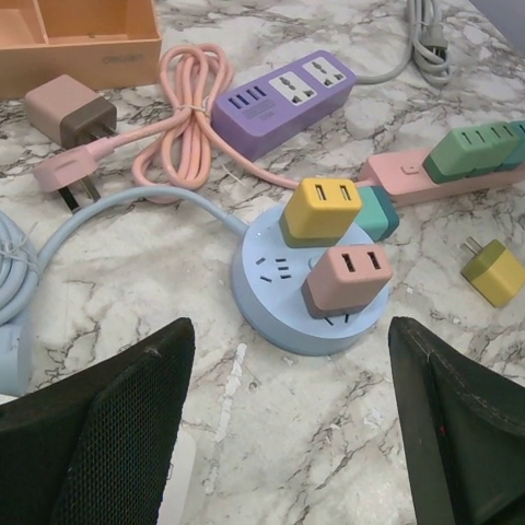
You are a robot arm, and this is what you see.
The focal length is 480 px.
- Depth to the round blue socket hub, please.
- 30.8 centimeters
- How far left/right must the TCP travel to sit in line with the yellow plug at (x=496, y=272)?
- Right by 16.0 centimeters
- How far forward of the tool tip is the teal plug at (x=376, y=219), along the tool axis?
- 18.7 centimeters
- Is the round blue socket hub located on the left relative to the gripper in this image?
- Yes
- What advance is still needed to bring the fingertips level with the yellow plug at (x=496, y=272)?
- 16.7 centimeters
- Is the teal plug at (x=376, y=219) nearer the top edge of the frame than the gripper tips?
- Yes
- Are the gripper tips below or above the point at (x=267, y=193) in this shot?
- Below
